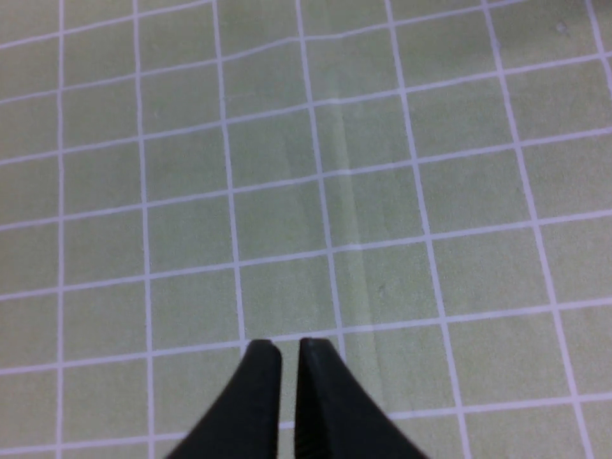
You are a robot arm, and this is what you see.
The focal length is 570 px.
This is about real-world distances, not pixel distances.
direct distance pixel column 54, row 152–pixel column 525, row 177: 0.247 m
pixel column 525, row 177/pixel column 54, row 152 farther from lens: Pixel column 54, row 152
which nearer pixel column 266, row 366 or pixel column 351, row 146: Pixel column 266, row 366
